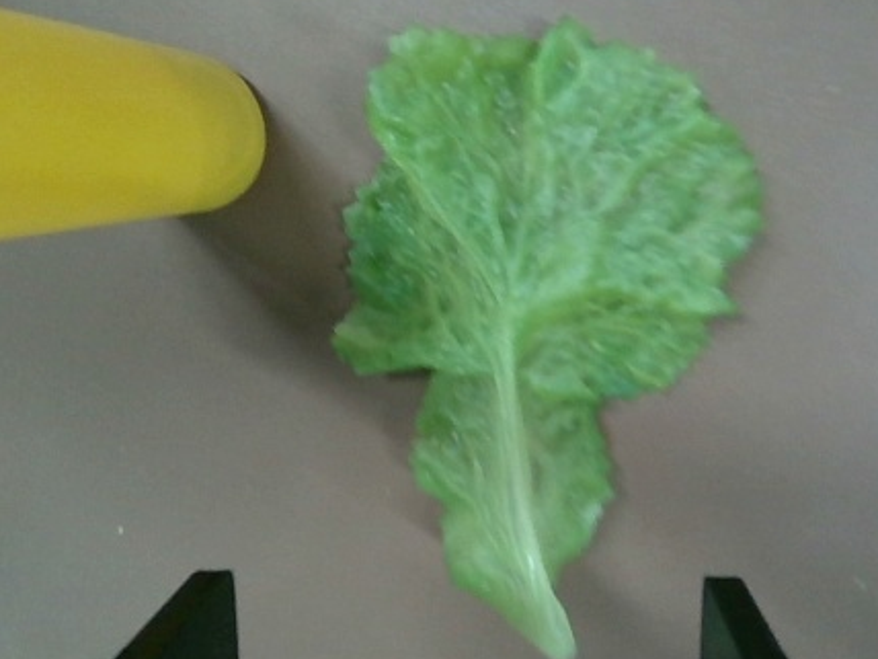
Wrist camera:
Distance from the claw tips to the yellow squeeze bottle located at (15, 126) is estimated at 12.5 cm.
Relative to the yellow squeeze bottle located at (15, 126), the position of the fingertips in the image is lower.
